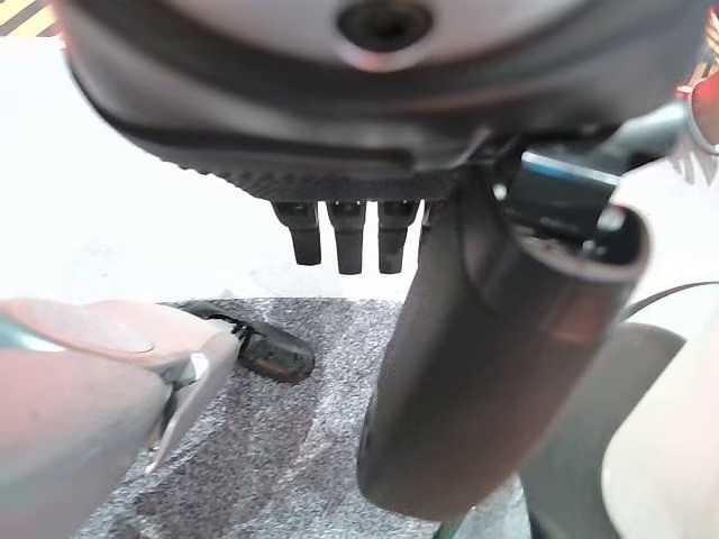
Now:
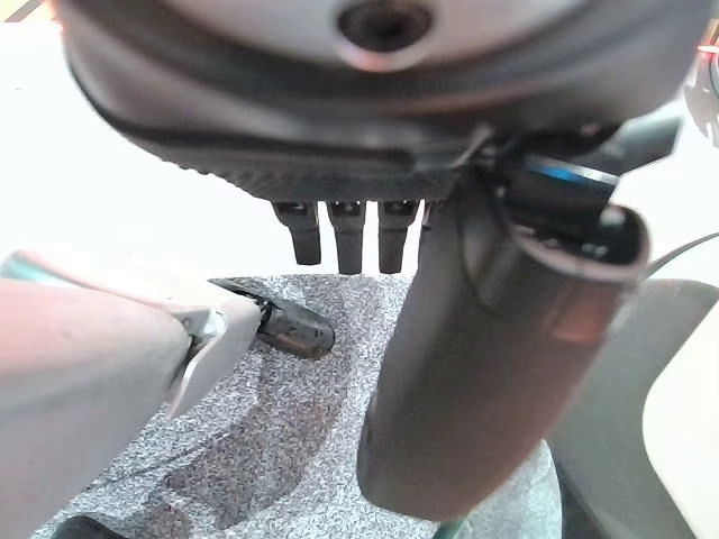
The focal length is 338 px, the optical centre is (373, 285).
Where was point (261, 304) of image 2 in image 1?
[240, 330]
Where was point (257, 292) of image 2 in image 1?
[237, 315]
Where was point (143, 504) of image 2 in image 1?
[111, 532]
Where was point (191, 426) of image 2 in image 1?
hidden
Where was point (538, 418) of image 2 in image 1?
on the gripper
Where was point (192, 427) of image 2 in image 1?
hidden
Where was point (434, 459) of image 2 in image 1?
on the gripper
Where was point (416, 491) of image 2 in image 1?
on the gripper
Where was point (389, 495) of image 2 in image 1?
on the gripper
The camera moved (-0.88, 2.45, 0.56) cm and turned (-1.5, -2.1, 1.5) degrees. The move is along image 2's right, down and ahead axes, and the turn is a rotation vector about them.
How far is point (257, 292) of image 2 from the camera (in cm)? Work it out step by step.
Same point in image 1: (237, 315)
Lens distortion: small
Without the rotation = (237, 315) rotated by (1.5, 2.1, -1.5) degrees = (252, 309)
Parallax in y = 309 - 292 = 17 px
Pixels from centre = 309 - 285 = 24 px
Depth = (focal length * move down - pixels from centre * move ahead) / parallax = (338 * 2.45 - 24 * 0.56) / 17 = (828.1 - 13.44) / 17 = 814.66 / 17 = 47.9 cm
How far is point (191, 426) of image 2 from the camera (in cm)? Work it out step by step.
Same point in image 1: hidden, so can't triangulate
Estimated depth ~ 45.3 cm
